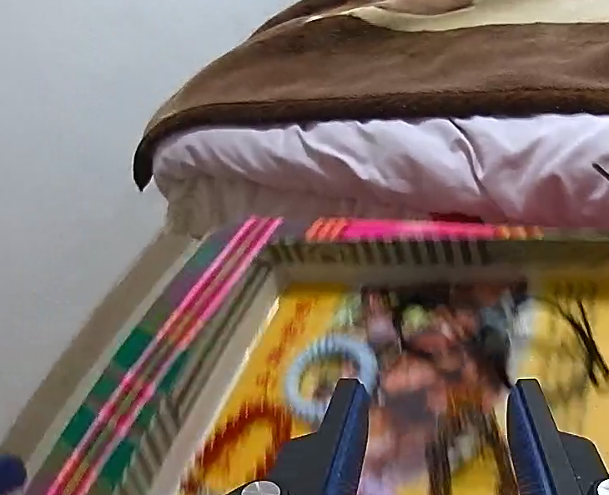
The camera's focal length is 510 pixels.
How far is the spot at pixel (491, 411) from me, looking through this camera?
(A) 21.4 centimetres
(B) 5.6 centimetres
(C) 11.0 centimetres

(A) 21.4 centimetres

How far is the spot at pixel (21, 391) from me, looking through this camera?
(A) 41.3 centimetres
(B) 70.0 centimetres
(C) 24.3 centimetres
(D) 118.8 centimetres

(D) 118.8 centimetres

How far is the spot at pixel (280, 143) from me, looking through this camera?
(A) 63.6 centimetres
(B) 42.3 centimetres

(A) 63.6 centimetres

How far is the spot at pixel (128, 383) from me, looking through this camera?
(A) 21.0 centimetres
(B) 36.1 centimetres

(B) 36.1 centimetres

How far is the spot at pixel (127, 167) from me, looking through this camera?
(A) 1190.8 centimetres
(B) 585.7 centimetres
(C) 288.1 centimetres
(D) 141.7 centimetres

(D) 141.7 centimetres

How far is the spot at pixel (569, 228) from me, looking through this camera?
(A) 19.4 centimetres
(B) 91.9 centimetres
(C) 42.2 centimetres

(C) 42.2 centimetres

